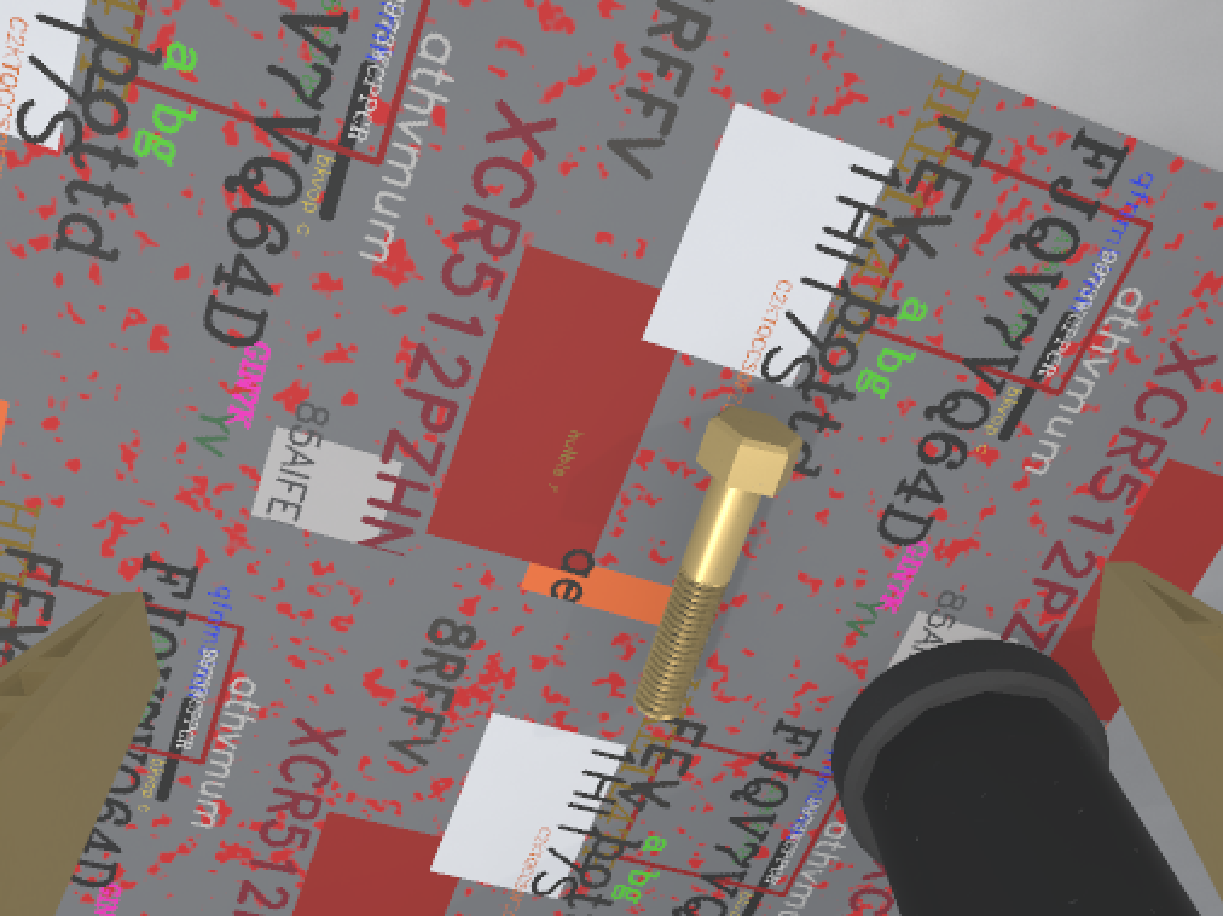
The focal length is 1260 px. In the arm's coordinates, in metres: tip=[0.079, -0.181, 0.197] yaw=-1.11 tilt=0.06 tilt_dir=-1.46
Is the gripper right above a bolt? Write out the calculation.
Bolt: pixel (733, 491)
Where the gripper would land: (565, 158)
Error right in the image: about 0.043 m
Error up in the image: about -0.093 m
Image right, in the arm's axes = (cos(yaw), sin(yaw)) = (cos(-1.11), sin(-1.11)) = (0.445, -0.896)
Image up, in the arm's axes = (-sin(yaw), cos(yaw)) = (0.896, 0.445)
Move = error right * image right + error up * image up = 0.043 * (0.445, -0.896) + (-0.093) * (0.896, 0.445) = (-0.064, -0.080) m
Target = tip + move = (0.079, -0.181) + (-0.064, -0.080) = (0.015, -0.261) m
Distance to move = sqrt((-0.064)^2 + (-0.080)^2) = 0.102 m
Lined up (within 0.02 m)? 0.102 >= 0.02, so no
